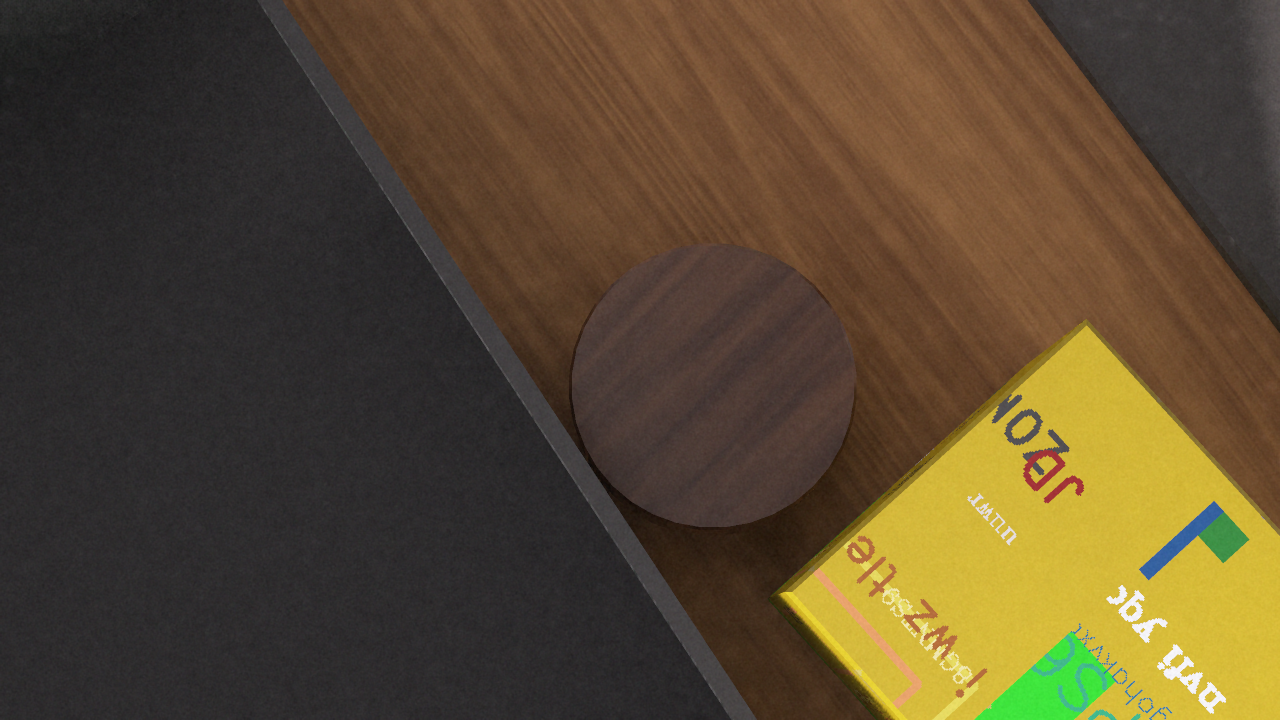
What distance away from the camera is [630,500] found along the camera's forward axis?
23.34 inches

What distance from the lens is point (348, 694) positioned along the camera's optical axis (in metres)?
0.619

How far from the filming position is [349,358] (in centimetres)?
62.4

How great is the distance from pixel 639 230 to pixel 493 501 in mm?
57

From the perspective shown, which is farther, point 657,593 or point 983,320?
point 983,320

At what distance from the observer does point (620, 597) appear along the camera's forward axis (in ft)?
2.033

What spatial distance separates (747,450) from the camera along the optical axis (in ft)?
1.947

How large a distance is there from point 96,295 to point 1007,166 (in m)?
0.169

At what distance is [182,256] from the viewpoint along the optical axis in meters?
0.625

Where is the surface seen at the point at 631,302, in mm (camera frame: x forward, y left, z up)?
(596, 1, 10)

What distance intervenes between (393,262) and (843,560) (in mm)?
131

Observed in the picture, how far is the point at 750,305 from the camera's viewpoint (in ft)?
1.954

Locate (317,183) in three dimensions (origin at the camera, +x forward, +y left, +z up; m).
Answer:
(0.626, 0.059, 0.032)

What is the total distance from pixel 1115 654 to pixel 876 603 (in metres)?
0.038

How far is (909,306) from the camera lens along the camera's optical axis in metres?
0.627

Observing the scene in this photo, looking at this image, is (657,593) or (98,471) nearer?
(657,593)

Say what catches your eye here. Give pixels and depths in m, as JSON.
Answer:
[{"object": "cylinder", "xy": [712, 388], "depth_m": 0.594}]

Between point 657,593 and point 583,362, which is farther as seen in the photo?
point 583,362
